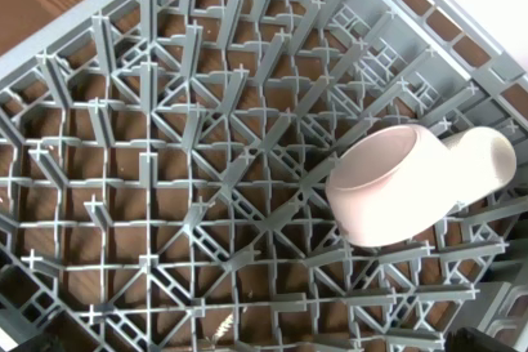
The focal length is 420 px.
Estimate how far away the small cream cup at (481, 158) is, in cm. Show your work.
Actual span ≈ 6.2 cm
Edge pixels: (475, 126), (489, 193)
Span in pixels = √((489 − 475)² + (193 − 126)²) = 68 px
Distance from the camera = focal length × actual span / span in pixels = 420 × 6.2 / 68 = 38.3 cm
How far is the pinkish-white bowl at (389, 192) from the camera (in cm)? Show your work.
Actual span ≈ 10.5 cm
Edge pixels: (334, 214), (450, 156)
Span in pixels = √((450 − 334)² + (214 − 156)²) = 130 px
Distance from the camera = focal length × actual span / span in pixels = 420 × 10.5 / 130 = 33.9 cm
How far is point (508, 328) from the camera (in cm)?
34.6
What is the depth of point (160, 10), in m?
0.429
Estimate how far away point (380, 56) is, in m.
0.484
